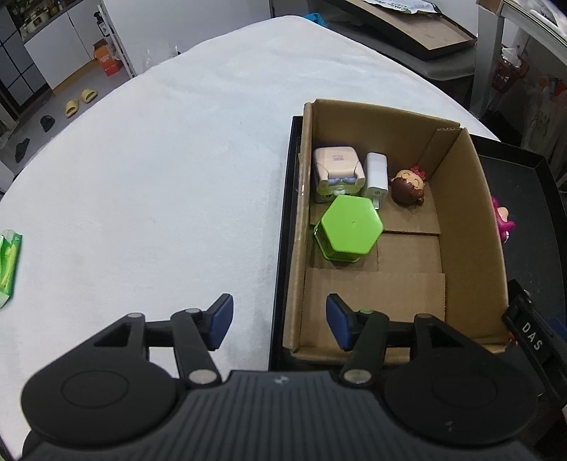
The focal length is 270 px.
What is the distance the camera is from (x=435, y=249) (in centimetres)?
23.6

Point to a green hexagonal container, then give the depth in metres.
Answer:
(349, 229), 0.200 metres

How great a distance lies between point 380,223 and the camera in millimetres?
200

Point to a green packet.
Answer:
[9, 259]

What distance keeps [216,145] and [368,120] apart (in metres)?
0.203

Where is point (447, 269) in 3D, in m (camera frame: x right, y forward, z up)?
(0.161, 0.216, -0.032)

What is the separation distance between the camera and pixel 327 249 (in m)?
0.221

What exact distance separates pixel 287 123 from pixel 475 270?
0.937 ft

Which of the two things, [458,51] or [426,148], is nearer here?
[426,148]

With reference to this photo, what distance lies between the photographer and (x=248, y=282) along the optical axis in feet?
0.817

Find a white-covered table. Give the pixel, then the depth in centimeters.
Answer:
(160,177), 31.6 centimeters

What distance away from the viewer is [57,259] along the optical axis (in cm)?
28.4

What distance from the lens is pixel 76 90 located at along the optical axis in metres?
1.425

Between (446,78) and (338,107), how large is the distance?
0.462 meters

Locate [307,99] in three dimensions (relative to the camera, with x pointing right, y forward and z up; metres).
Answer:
(0.040, 0.354, 0.204)

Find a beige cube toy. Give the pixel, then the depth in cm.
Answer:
(337, 168), 22.8 cm

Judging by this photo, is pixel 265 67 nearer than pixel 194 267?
No

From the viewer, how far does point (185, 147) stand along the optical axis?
33.4 centimetres

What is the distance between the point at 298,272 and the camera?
0.494 feet

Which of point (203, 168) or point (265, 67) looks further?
point (265, 67)

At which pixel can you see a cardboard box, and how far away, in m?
(457, 220), 0.205 m

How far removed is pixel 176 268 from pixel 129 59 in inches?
56.29

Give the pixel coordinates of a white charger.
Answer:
(376, 174)
